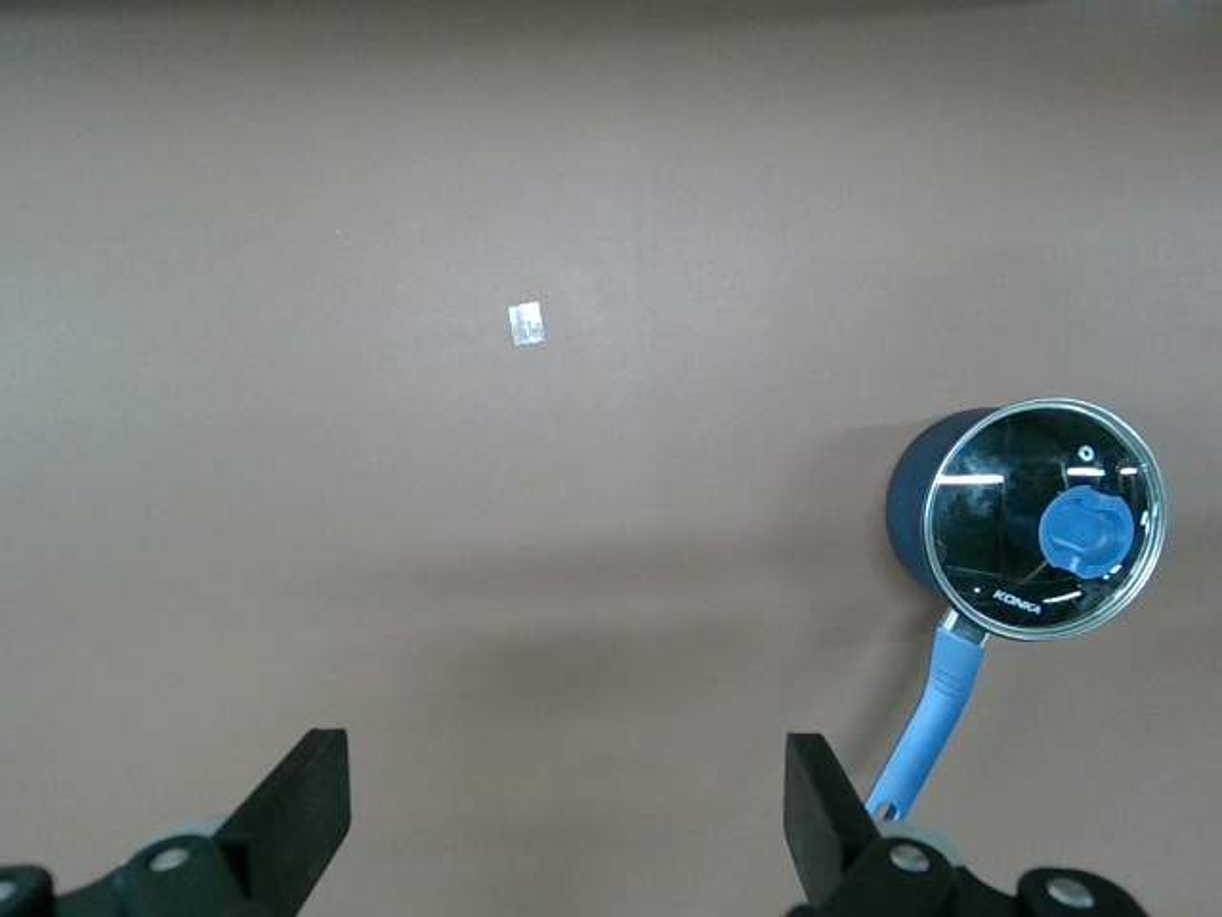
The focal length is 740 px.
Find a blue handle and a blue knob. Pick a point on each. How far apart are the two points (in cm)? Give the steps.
Blue handle: at (957, 654), depth ~ 52.5 cm
Blue knob: at (1089, 530), depth ~ 47.7 cm
Gap in the image plane ~ 11.2 cm
Depth gap = 52.5 - 47.7 = 4.8 cm
Total distance = sqrt(gap in the image plane**2 + depth gap**2) = sqrt(11.2**2 + 4.8**2) = 12.2 cm
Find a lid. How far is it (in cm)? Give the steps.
Position in the image: (1045, 520)
Opposite edges: (1044, 400), (1044, 637)
Size in the image = 637 - 400 = 237 px
Actual size ~ 16.8 cm
Distance from the camera = focal length * actual size / size in the image = 740 * 16.8 / 237 = 52.5 cm
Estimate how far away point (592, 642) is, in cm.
60.0
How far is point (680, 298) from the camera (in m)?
0.578
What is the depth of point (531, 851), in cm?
61.5
